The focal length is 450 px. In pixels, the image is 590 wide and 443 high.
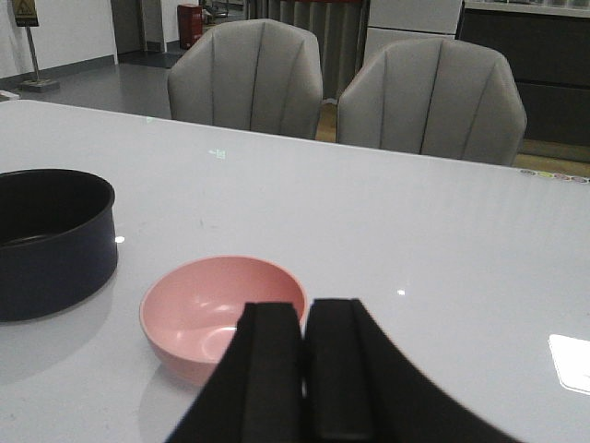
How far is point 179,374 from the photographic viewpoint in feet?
1.11

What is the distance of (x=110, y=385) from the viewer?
0.37 metres

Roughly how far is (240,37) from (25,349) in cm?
119.6

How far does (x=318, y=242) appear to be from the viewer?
0.58m

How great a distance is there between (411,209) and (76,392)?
0.49 meters

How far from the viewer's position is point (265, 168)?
0.78m

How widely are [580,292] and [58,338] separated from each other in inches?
21.32

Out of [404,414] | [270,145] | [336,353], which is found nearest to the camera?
[404,414]

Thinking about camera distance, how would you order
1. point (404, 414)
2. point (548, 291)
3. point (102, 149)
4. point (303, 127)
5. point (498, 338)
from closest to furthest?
1. point (404, 414)
2. point (498, 338)
3. point (548, 291)
4. point (102, 149)
5. point (303, 127)

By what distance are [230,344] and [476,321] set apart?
420 millimetres

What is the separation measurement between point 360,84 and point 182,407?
3.437 feet

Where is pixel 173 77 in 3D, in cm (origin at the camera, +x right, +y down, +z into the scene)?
(-35.1, -39.4, 135.2)

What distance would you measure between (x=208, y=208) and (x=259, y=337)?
553mm

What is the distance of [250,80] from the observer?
1.42m

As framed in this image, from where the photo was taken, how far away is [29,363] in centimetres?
38.1

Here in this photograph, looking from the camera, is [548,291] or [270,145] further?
[270,145]

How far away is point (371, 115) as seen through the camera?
4.134ft

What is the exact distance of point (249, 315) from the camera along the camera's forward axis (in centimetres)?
10.8

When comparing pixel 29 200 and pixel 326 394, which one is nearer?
pixel 326 394

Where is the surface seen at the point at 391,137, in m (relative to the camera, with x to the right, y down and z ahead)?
(0.283, -0.211, 1.300)

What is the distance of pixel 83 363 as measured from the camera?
384 mm

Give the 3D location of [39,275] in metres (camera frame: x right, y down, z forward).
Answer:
(-0.223, 0.057, 0.403)

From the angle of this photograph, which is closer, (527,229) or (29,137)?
(527,229)
